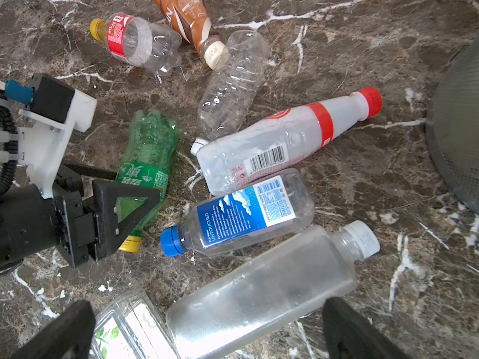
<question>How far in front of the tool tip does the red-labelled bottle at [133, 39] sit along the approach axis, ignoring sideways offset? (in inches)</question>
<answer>12.4</answer>
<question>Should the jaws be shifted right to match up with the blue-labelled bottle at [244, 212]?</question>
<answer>Yes</answer>
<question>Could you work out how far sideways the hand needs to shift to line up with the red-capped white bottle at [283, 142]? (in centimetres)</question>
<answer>7.9 right</answer>
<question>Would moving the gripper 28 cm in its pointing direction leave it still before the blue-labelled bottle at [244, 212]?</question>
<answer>No</answer>
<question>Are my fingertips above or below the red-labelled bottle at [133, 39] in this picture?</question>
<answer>Below</answer>
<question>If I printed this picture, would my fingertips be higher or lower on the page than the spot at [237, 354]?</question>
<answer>Higher</answer>
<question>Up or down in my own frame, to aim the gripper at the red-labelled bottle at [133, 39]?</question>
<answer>up</answer>
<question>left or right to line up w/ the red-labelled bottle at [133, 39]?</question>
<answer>left</answer>
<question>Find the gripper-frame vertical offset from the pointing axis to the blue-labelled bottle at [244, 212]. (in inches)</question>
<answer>1.8 down</answer>
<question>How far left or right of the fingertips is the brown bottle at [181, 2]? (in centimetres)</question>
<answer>3.2 left</answer>
